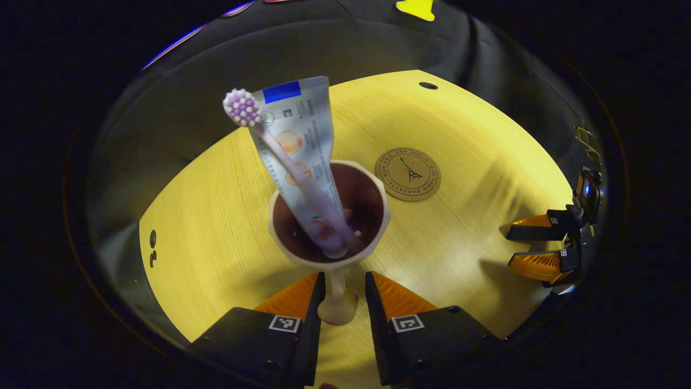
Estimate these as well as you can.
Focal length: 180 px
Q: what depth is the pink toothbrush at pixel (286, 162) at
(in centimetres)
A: about 8.0 cm
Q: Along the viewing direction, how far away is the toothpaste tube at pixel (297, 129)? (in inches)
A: about 2.9 in
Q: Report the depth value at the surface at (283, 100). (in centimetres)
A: about 6.4 cm
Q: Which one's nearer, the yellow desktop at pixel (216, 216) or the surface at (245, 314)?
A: the surface at (245, 314)
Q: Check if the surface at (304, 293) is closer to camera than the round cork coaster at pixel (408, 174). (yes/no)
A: yes
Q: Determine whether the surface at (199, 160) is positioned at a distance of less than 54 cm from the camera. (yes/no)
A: yes
